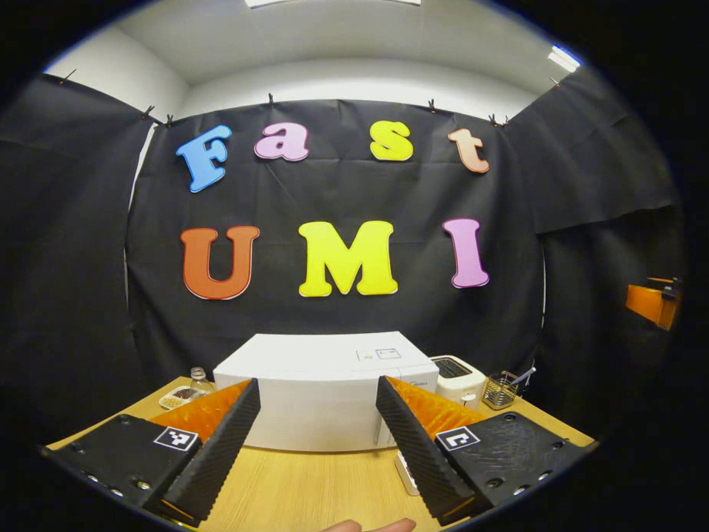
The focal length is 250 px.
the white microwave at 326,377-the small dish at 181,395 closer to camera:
The white microwave
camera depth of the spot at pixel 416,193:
88.1 cm
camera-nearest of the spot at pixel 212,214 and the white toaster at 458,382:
The white toaster at 458,382
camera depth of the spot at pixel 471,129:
95.1 cm
